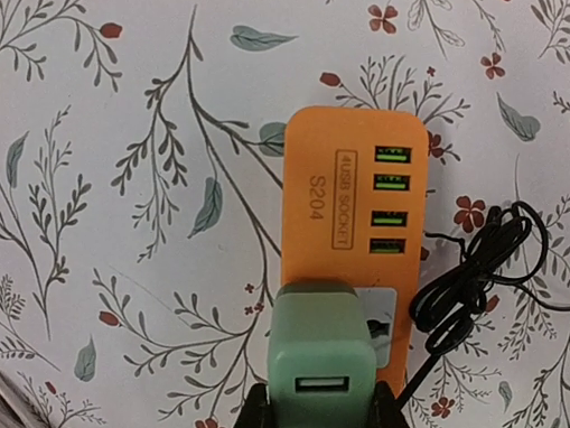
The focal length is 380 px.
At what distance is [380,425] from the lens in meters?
0.07

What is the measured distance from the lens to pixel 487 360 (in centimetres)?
16.8

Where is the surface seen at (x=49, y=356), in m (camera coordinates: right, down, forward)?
(-0.129, 0.078, 0.173)

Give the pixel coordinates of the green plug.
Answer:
(316, 369)

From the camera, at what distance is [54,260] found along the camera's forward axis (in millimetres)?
164

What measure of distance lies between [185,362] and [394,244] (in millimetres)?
114

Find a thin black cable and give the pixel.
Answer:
(472, 282)

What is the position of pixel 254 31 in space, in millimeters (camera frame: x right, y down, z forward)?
(-13, -75, 146)

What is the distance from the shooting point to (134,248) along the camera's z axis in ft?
0.53

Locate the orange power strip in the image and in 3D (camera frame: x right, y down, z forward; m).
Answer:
(343, 206), at (0.019, -0.002, 0.123)

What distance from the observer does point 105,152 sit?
155mm

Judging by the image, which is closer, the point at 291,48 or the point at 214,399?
the point at 291,48

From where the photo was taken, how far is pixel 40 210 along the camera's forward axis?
0.16 m

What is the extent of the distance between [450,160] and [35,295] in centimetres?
21.2

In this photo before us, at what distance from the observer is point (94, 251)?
162 mm

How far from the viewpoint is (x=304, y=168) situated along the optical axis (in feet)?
0.40

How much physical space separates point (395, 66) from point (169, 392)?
0.19 meters

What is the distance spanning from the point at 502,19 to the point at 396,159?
3.87 inches

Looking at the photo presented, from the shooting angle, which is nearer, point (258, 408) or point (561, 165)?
point (258, 408)

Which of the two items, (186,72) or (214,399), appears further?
(214,399)
